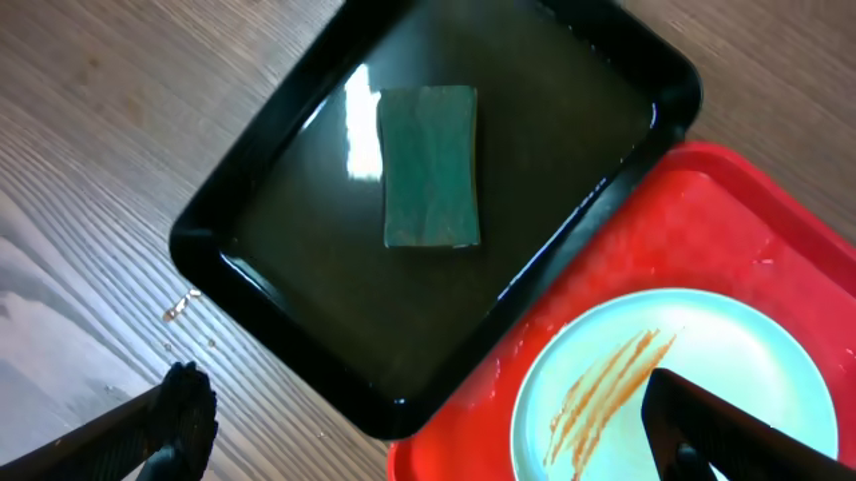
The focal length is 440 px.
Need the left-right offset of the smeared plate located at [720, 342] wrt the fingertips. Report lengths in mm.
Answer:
Right: 181 millimeters.
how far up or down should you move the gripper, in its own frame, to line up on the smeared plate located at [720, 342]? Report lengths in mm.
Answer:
Down: 102 millimeters.
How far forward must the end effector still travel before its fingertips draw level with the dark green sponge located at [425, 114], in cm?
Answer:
18.7 centimeters.
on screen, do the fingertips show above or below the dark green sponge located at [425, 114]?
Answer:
Below.
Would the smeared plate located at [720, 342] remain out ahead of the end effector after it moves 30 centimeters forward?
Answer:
No.
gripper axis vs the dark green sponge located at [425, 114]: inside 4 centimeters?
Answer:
Yes.
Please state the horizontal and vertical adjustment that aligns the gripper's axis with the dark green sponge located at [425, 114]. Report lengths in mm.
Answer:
Left: 2 millimeters, then up: 28 millimeters.
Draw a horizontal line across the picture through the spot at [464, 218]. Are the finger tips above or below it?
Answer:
Below.
